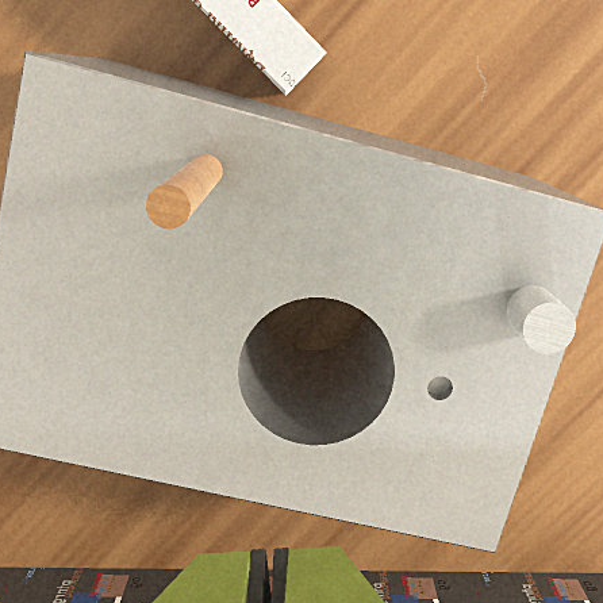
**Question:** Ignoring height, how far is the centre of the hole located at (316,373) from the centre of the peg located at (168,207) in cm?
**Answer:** 5

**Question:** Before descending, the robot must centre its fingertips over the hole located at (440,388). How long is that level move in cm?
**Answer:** 4

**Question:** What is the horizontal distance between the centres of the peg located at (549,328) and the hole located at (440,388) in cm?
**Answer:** 3

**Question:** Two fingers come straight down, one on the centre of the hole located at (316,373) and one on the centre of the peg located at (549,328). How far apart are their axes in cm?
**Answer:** 5

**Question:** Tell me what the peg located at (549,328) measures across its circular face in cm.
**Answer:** 1

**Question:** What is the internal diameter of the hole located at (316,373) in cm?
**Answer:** 4

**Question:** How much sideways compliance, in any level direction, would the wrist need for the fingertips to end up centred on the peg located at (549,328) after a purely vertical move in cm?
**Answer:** 6

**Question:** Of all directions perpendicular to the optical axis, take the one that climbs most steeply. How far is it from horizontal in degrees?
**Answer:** 15

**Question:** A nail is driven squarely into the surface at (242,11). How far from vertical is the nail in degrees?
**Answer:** 0

